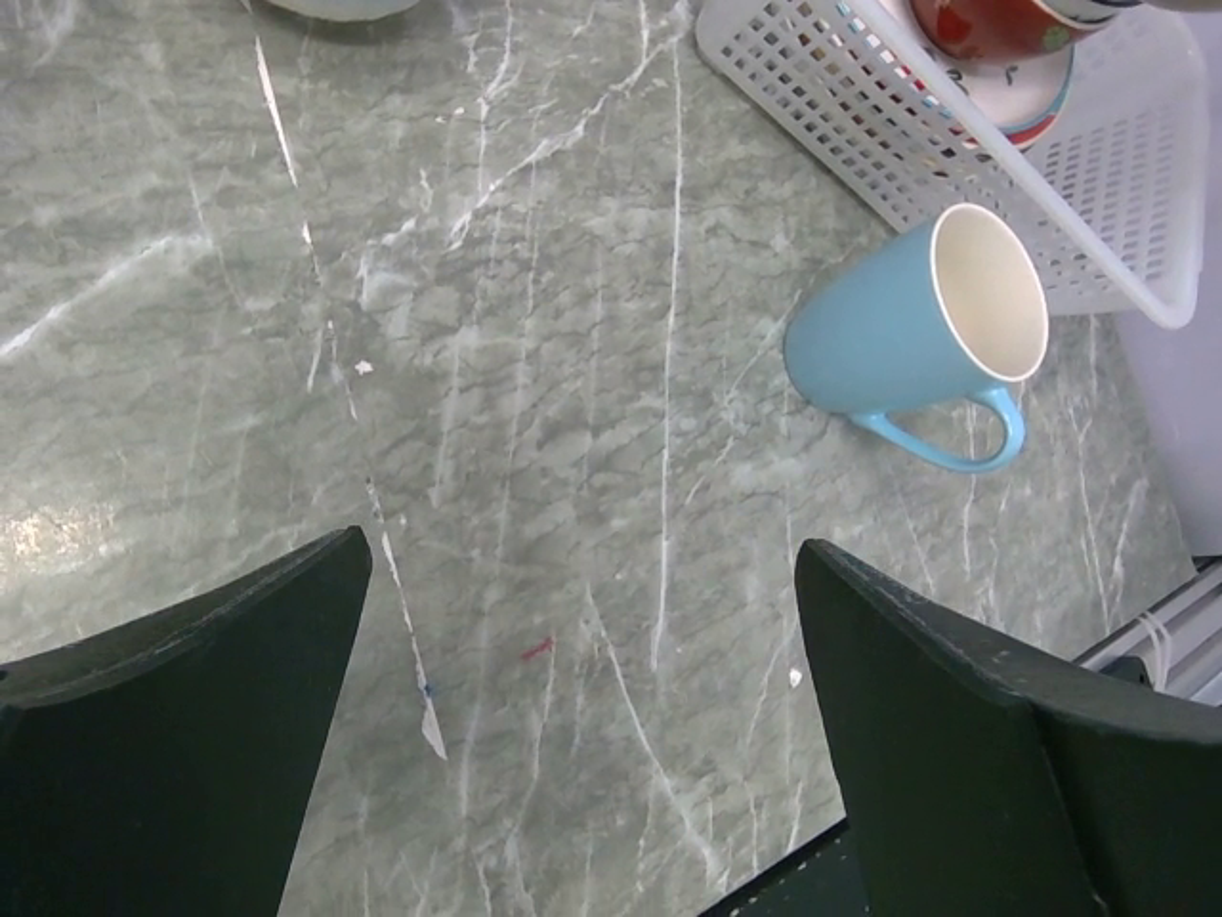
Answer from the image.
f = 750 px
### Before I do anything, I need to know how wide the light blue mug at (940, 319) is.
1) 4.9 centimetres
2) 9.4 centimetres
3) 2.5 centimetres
2

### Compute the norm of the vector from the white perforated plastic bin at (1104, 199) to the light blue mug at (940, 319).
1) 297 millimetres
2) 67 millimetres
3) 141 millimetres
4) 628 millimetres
1

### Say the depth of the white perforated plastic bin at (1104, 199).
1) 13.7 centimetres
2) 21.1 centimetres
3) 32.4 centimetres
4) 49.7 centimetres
4

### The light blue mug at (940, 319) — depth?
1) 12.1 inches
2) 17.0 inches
1

